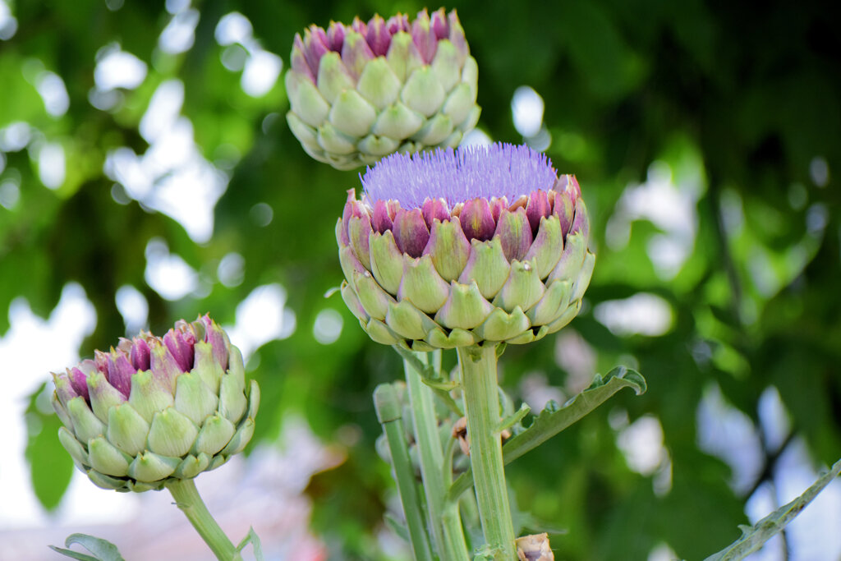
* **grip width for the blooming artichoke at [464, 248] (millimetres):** 106
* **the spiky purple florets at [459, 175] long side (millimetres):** 86
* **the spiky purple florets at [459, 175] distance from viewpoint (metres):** 0.581
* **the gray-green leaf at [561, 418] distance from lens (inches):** 22.8
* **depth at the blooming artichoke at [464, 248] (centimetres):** 54.7
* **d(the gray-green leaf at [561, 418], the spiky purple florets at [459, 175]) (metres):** 0.118
